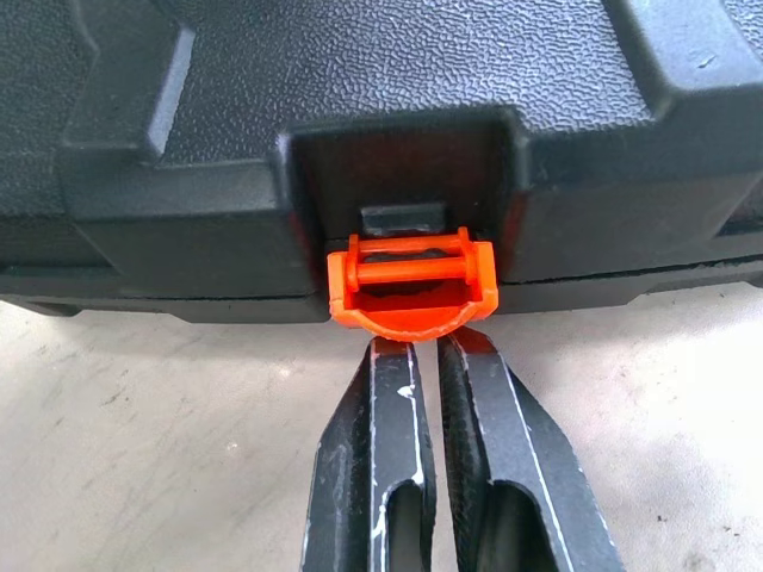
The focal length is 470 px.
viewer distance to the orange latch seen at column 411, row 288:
0.085 m
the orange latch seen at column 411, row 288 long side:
0.028 m
